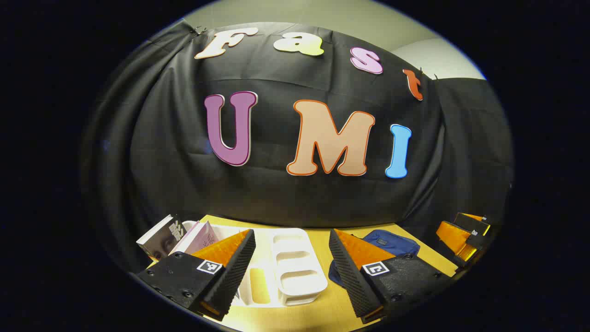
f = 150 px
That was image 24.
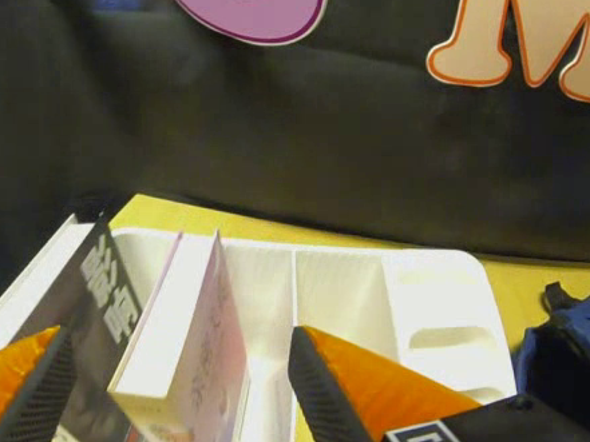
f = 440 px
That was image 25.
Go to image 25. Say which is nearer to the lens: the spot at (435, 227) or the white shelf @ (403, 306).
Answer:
white shelf @ (403, 306)
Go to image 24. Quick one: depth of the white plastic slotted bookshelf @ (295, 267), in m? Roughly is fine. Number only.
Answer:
0.25
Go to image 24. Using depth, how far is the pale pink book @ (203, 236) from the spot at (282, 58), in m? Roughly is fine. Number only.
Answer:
0.72
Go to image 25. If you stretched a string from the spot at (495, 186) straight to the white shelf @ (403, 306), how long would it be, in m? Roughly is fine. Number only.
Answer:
0.35
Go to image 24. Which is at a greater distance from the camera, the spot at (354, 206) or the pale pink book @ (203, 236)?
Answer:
spot at (354, 206)
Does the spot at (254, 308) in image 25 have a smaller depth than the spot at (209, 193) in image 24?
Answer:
yes
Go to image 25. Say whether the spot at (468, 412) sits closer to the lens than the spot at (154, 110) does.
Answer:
yes
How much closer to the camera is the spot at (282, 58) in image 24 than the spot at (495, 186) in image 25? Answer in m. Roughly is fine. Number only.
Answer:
0.17
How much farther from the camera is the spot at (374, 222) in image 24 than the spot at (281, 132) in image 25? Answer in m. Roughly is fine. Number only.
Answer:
0.10
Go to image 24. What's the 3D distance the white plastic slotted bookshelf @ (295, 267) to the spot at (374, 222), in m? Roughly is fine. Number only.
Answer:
0.62
